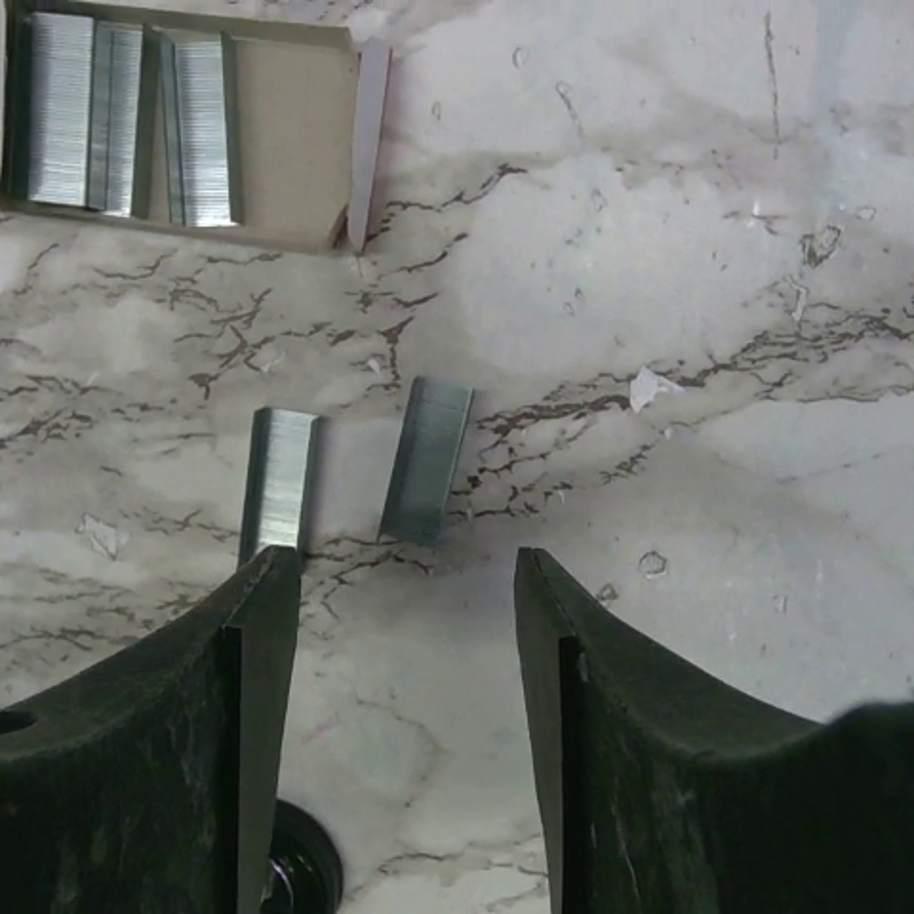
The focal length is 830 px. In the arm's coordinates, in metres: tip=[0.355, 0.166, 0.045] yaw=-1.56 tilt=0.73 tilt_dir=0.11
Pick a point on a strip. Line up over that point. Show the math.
Strip: pixel (442, 400)
Spot straight below the gripper: (426, 530)
Offset right in the picture ~ 0.003 m
Offset up in the picture ~ 0.028 m
Picture right, in the arm's axes = (cos(yaw), sin(yaw)) = (cos(-1.56), sin(-1.56)) = (0.011, -1.000)
Picture up, in the arm's axes = (-sin(yaw), cos(yaw)) = (1.000, 0.011)
Move = offset right * picture right + offset up * picture up = 0.003 * (0.011, -1.000) + 0.028 * (1.000, 0.011) = (0.028, -0.003) m
Target = tip + move = (0.355, 0.166) + (0.028, -0.003) = (0.383, 0.163) m
Distance to move = sqrt(0.028**2 + (-0.003)**2) = 0.028 m
Already lined up (within 0.02 m)? 0.028 >= 0.02, so no
